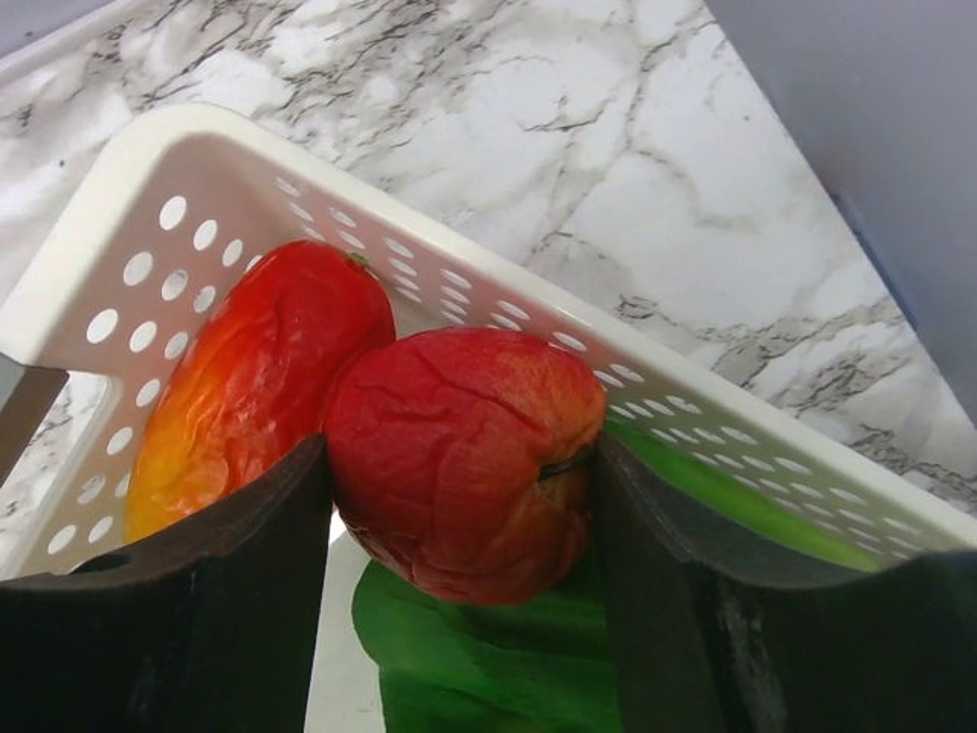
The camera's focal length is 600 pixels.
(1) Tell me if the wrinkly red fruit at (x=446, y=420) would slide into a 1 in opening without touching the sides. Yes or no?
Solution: No
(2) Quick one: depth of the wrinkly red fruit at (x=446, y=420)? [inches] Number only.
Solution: 4.6
